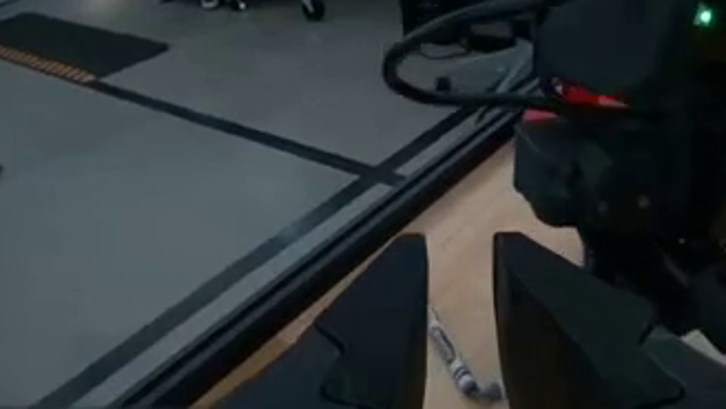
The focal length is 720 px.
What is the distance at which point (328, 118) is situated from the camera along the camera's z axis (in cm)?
275.8

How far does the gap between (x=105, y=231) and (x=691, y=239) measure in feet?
7.07

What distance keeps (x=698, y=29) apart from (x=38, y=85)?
3.63 meters

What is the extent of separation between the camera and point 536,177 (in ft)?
0.99

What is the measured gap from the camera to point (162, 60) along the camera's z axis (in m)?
3.55

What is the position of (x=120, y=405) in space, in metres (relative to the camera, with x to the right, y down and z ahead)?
(-0.122, 0.101, 0.380)

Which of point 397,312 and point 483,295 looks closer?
point 397,312

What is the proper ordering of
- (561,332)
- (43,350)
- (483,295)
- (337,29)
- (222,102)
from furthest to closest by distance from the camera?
(337,29), (222,102), (43,350), (483,295), (561,332)

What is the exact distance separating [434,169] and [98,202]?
2082mm

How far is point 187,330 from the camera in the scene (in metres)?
1.81

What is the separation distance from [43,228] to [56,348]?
62.3 centimetres

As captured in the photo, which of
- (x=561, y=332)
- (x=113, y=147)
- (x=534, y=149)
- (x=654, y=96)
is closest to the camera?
(x=561, y=332)

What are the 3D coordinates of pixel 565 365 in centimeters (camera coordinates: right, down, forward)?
(2.1, 1.7, 7.5)

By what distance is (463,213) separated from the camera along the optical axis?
52.1cm

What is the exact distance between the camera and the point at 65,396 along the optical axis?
1.66 metres

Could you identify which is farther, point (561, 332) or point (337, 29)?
point (337, 29)

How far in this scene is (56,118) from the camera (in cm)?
306.0

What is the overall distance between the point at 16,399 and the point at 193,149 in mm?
1186

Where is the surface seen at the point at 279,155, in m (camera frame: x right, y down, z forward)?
(-0.288, -0.175, 2.549)

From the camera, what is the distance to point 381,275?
0.09 m

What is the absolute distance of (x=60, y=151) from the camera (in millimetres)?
2775

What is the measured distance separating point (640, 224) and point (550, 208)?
3.7cm

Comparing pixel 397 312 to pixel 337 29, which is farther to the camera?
pixel 337 29
